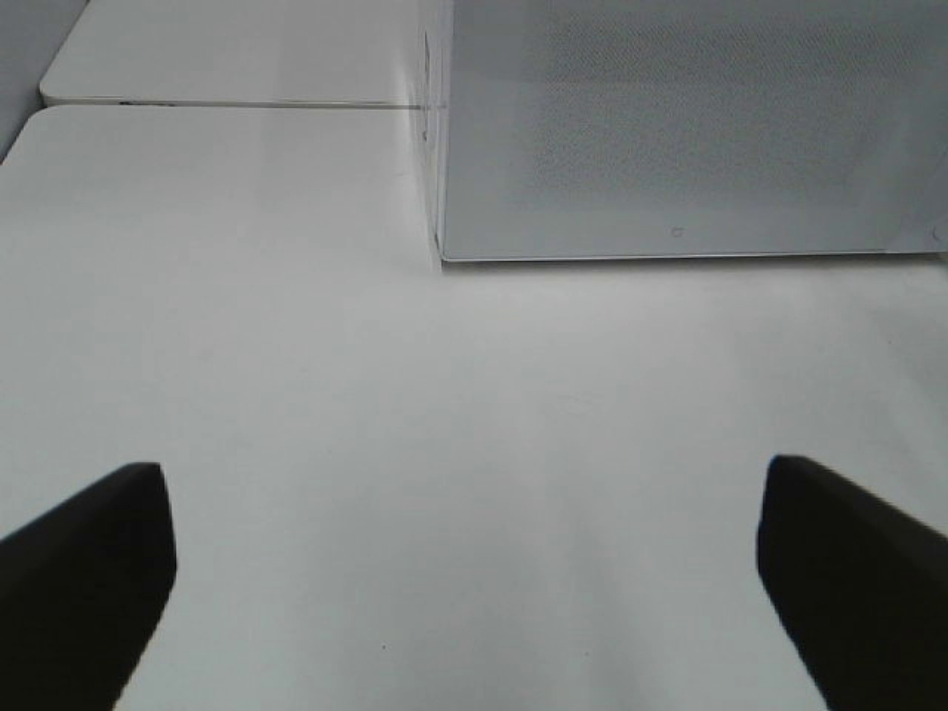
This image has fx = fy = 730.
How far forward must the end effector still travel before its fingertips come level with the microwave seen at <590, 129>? about 36.9 cm
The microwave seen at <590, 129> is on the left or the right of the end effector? right
